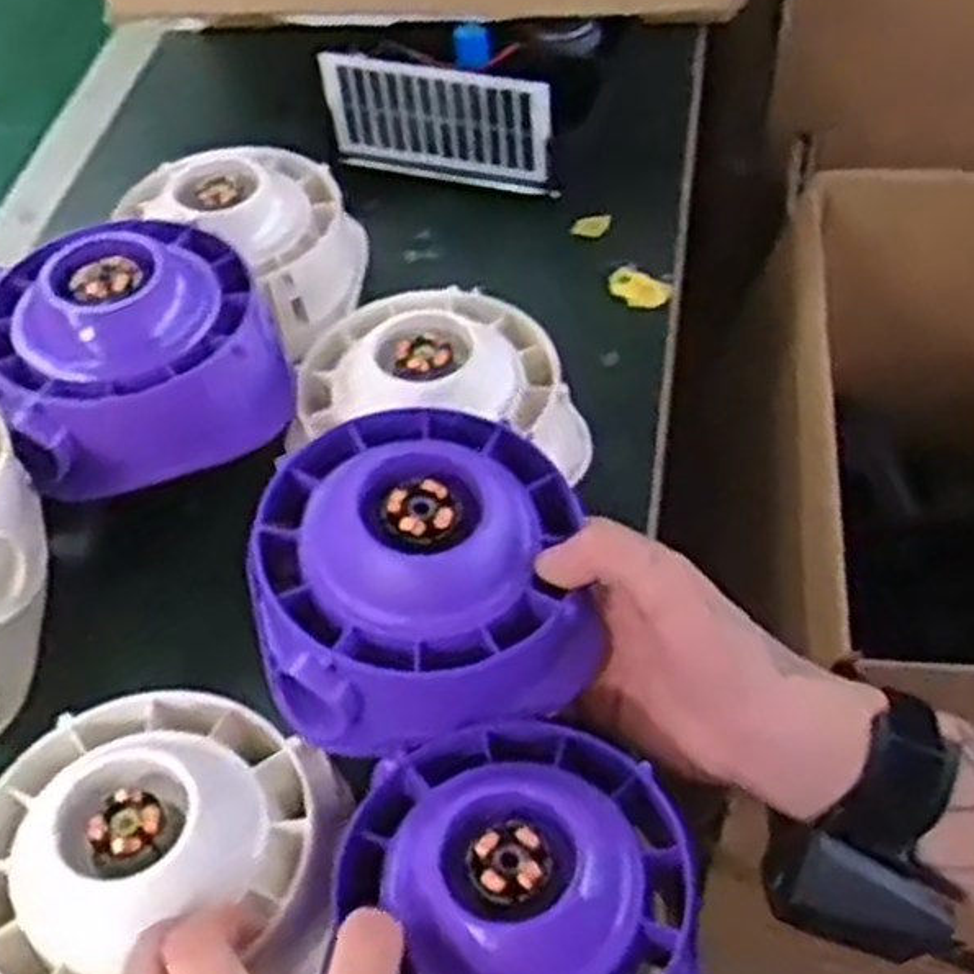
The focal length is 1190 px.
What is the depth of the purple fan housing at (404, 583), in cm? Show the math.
Opposite edges: (253, 620), (603, 622)
Physical size: about 14.1 cm
Size in pixels = sqrt((603 - 253)^2 + (622 - 620)^2) = 350 px
Distance = focal length * physical size / size in pixels = 1190 * 14.1 / 350 = 47.9 cm
